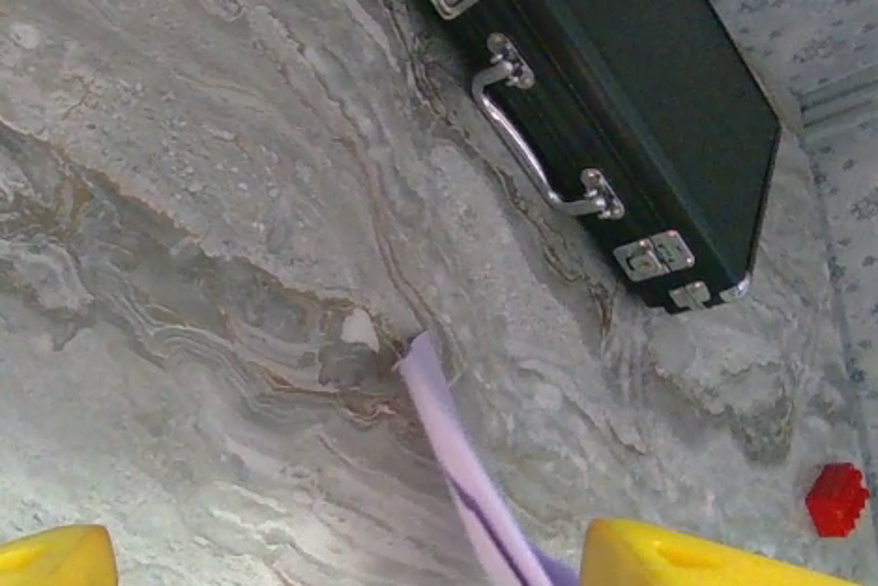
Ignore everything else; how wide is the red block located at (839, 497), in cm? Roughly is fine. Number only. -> 4
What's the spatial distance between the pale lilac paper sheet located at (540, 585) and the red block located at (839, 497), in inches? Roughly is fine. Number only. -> 14
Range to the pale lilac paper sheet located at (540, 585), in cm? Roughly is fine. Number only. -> 34
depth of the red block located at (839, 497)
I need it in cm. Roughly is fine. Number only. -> 56
